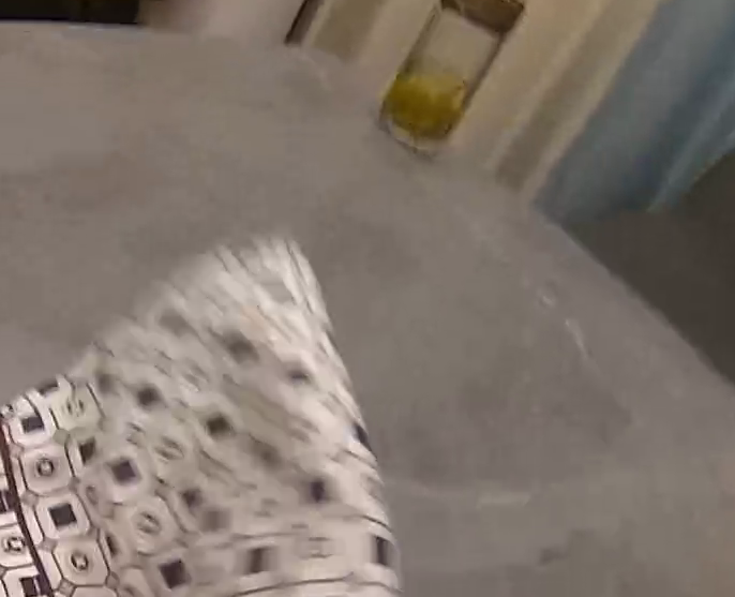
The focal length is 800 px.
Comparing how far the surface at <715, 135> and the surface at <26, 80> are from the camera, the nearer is the surface at <26, 80>.
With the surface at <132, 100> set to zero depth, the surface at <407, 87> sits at six inches.
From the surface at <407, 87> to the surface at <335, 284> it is twelve inches.
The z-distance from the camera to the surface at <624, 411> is eighteen inches.
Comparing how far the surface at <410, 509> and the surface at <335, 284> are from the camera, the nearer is the surface at <410, 509>.
